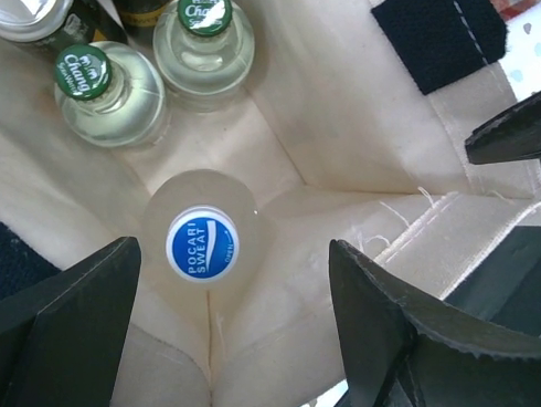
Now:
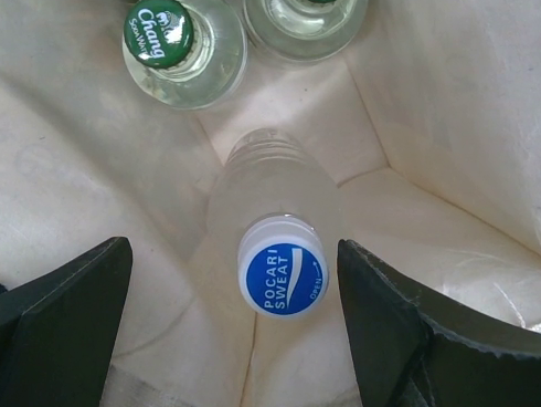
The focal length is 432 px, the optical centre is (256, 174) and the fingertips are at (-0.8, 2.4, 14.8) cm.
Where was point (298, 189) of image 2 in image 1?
[216, 188]
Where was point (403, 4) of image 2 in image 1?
[282, 35]
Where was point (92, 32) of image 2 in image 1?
[34, 89]
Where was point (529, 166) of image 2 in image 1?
[384, 117]
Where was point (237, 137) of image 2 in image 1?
[168, 177]
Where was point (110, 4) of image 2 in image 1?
[45, 68]
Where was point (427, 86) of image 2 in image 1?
[310, 93]
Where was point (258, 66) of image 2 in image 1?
[180, 113]
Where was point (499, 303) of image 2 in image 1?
[390, 219]
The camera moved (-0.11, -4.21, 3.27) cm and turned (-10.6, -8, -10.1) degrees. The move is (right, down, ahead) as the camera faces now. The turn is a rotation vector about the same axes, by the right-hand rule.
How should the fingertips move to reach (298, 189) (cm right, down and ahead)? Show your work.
Match in image 1: (216, 188)
Lens distortion: small
With the camera's turn undone = (216, 188) rotated by (10.6, 8, 10.1) degrees = (281, 106)
Shift in y = 106 - 189 = -83 px
Pixels from centre = 106 - 174 = -68 px
Depth = (focal length * move down - pixels from centre * move ahead) / shift = (432 * (-4.21) - (-68) * 3.27) / (-83) = (-1818.72 - (-222.36)) / (-83) = -1596.36 / (-83) = 19.2 cm
Right of the camera = (x - centre x) * depth / focal length = (298 - 256) * 19.2 / 432 = 1.9 cm
Down from the camera = (y - centre y) * depth / focal length = (189 - 174) * 19.2 / 432 = 0.7 cm
From the fingertips = (right, down, depth) - fingertips = (1.9, 0.7, 19.2) - (-0.8, 2.4, 14.8) = (2.7, -1.7, 4.4) cm
Between the fingers? no
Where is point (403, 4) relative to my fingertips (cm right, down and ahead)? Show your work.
Match in image 1: (282, 35)
Lens distortion: small
With the camera's turn undone = (282, 35) rotated by (10.6, 8, 10.1) degrees = (382, -51)
Shift in y = -51 - 4 = -55 px
Pixels from centre = -51 - 174 = -225 px
Depth = (focal length * move down - pixels from centre * move ahead) / shift = (432 * (-4.21) - (-225) * 3.27) / (-55) = (-1818.72 - (-735.75)) / (-55) = -1082.97 / (-55) = 19.7 cm
Right of the camera = (x - centre x) * depth / focal length = (403 - 256) * 19.7 / 432 = 6.7 cm
Down from the camera = (y - centre y) * depth / focal length = (4 - 174) * 19.7 / 432 = -7.8 cm
From the fingertips = (right, down, depth) - fingertips = (6.7, -7.8, 19.7) - (-0.8, 2.4, 14.8) = (7.5, -10.2, 4.9) cm
Between the fingers? no
